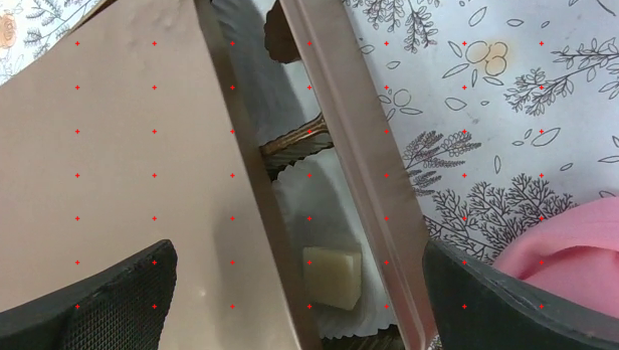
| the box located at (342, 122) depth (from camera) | 172 millimetres |
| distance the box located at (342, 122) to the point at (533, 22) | 86 millimetres |
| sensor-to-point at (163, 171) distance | 191 millimetres |
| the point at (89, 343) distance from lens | 88 millimetres |
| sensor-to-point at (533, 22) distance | 175 millimetres |
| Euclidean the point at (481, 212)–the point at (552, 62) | 66 millimetres |
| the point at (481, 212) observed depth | 190 millimetres |
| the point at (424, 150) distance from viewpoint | 200 millimetres |
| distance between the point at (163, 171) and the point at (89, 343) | 111 millimetres |
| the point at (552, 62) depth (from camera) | 173 millimetres |
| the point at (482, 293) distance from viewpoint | 102 millimetres |
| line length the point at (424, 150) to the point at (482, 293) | 106 millimetres |
